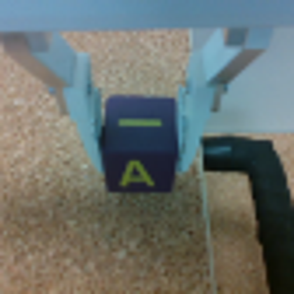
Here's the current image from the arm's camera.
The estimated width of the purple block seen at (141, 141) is 3 centimeters.
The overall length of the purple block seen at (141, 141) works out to 5 centimeters.
